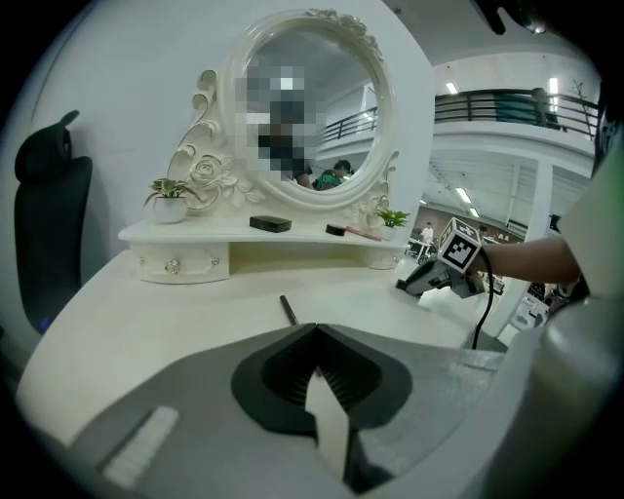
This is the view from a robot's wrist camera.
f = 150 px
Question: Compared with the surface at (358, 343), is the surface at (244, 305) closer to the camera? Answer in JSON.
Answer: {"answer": false}

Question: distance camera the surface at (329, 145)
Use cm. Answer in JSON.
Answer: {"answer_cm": 420.3}

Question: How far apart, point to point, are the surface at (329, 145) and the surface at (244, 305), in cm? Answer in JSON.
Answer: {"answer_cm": 536.9}

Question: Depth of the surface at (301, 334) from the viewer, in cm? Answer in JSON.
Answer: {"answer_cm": 8.8}

